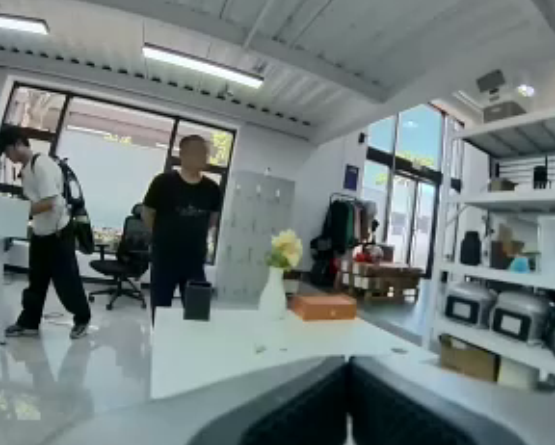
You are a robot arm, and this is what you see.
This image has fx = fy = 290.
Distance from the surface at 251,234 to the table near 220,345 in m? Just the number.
3.22

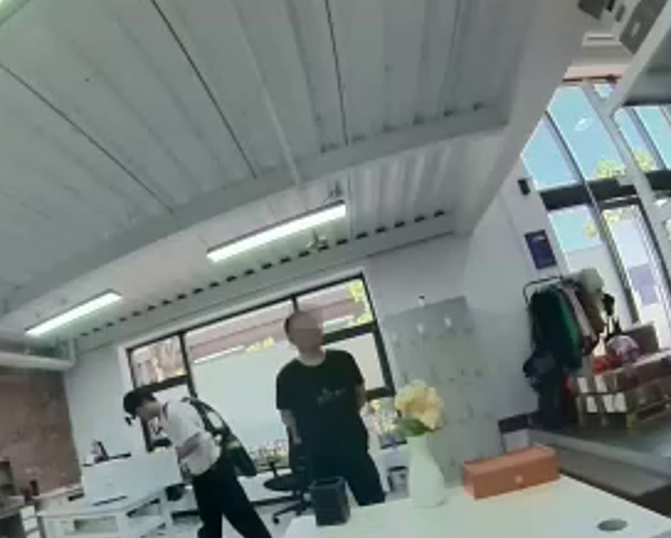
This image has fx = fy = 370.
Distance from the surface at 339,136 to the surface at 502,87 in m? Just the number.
1.25

